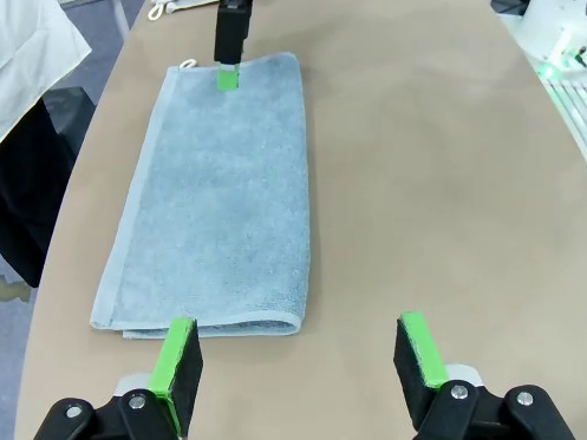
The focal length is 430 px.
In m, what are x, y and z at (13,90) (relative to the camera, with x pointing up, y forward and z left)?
(0.211, 0.573, 0.459)

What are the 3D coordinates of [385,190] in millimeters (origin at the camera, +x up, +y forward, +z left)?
(29, 410, -90)

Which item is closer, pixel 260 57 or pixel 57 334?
pixel 57 334

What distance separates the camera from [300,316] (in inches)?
13.07

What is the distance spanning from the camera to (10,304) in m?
1.31

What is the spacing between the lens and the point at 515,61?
527mm

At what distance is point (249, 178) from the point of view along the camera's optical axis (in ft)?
1.39

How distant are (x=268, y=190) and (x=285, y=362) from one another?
0.17 m

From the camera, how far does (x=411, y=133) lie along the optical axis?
0.45m

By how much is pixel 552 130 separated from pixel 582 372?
29.6 cm

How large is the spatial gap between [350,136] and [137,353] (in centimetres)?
30.2

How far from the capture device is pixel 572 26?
64.7cm

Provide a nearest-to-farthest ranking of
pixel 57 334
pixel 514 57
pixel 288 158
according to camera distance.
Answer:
1. pixel 57 334
2. pixel 288 158
3. pixel 514 57

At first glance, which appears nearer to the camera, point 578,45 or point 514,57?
point 514,57

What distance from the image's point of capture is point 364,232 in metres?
0.38

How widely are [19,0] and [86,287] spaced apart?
0.49 metres

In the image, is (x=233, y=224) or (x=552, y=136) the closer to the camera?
(x=233, y=224)

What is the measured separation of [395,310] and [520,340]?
114mm

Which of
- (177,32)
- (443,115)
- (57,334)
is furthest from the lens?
(177,32)

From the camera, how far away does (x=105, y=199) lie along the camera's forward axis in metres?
0.42

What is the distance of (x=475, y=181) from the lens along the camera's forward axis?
412 millimetres

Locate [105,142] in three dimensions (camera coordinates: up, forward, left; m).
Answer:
(0.092, 0.468, 0.222)

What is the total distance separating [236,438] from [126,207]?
0.25 meters
